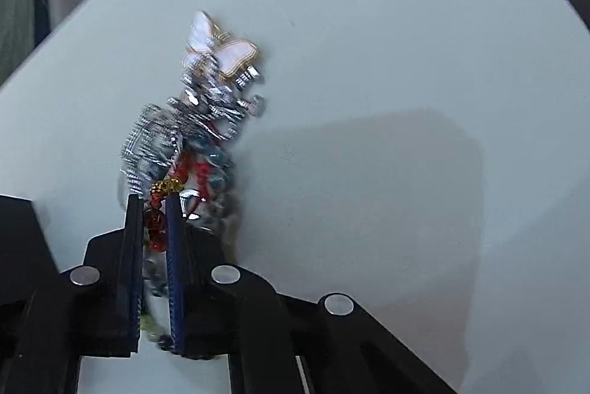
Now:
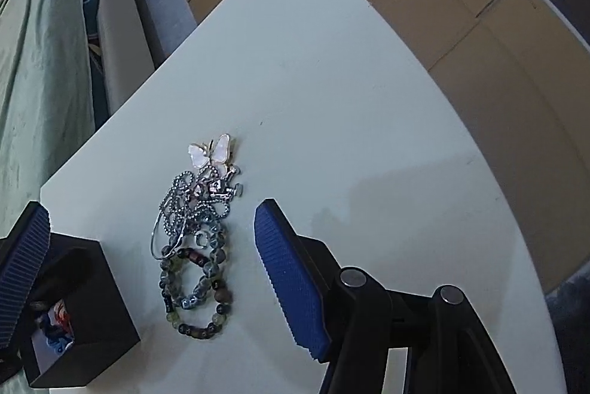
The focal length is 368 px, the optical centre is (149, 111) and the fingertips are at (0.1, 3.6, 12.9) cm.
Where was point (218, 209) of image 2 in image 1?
[221, 129]
